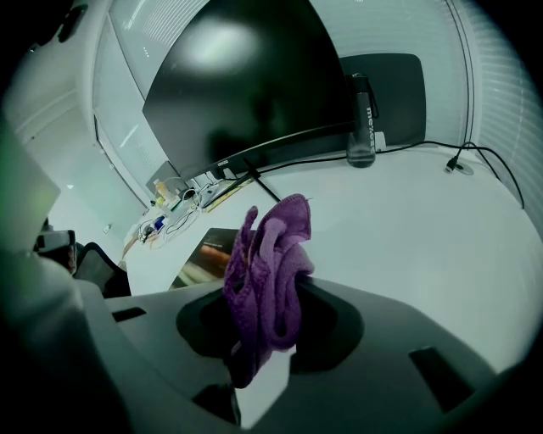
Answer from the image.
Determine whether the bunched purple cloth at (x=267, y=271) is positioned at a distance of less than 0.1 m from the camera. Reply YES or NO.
YES

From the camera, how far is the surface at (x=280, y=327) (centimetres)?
~8.4 cm

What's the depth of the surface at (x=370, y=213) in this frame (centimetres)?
~17.7 cm

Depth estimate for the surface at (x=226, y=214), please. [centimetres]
~34.1 cm

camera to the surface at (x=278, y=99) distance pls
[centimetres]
~17.0 cm

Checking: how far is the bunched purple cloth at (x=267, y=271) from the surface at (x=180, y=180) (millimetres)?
~893 mm

